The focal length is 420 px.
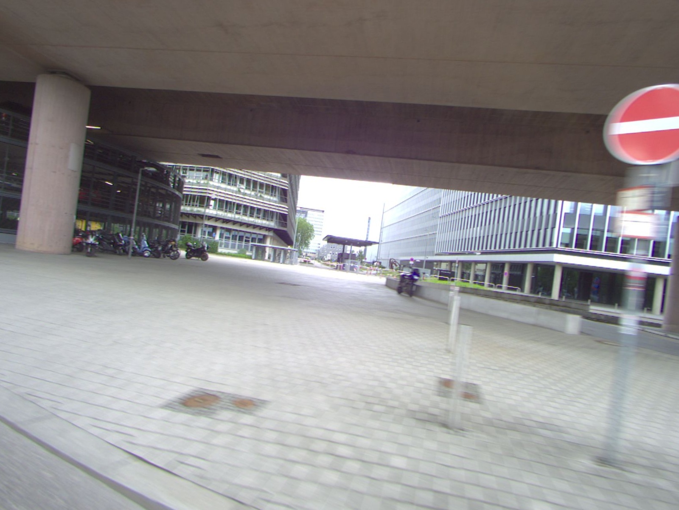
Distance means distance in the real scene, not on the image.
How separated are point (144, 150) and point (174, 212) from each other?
4.98 metres

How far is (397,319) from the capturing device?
9.90 m

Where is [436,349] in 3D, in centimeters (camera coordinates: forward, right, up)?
(695, 160, -151)

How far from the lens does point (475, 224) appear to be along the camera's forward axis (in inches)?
3071

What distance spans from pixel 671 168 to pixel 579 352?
6118mm

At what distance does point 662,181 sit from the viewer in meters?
3.22

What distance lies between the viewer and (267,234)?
7388cm

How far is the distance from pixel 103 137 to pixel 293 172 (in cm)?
1357

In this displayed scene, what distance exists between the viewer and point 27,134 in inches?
853

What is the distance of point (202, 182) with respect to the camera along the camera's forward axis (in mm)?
65801

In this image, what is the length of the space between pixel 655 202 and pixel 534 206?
6110cm

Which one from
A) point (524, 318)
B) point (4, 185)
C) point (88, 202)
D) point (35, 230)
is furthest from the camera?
point (88, 202)

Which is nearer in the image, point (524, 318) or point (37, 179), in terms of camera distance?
point (524, 318)

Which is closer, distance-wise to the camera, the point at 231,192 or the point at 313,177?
the point at 313,177

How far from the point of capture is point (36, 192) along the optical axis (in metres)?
17.3

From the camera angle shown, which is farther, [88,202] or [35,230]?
[88,202]

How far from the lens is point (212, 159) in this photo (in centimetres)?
3159

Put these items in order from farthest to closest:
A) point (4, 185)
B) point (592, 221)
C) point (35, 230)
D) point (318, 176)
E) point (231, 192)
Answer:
point (231, 192) > point (592, 221) > point (318, 176) > point (4, 185) > point (35, 230)

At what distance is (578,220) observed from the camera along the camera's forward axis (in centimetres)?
5197

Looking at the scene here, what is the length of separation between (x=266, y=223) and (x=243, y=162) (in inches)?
1680

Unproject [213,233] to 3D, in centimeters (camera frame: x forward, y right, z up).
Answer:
(6169, -1872, 298)

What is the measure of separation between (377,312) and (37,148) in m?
16.1

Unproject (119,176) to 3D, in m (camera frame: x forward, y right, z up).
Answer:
(27.49, -14.53, 4.96)
